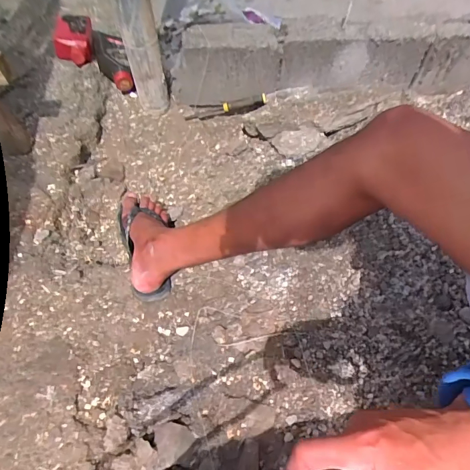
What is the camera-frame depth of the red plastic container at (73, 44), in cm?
118.3
